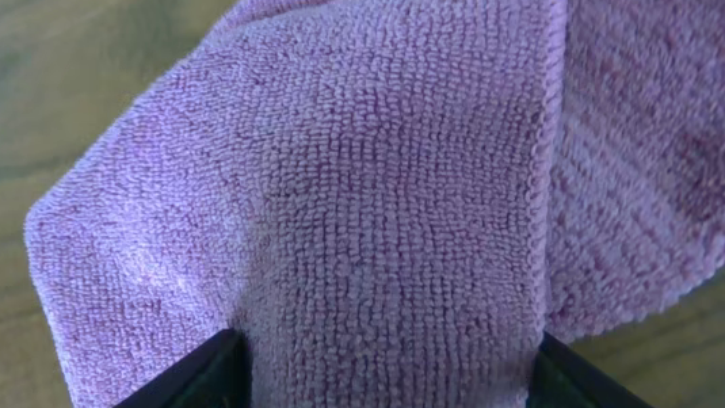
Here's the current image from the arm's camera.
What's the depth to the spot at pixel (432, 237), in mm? About 83 mm.
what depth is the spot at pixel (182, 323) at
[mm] Somewhere near 107 mm.
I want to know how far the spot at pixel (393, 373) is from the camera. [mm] I'd say 79 mm.
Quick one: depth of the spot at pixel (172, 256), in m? It's 0.106 m away.
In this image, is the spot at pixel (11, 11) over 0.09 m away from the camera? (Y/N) Y.
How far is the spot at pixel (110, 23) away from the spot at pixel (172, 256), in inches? About 4.0 in.
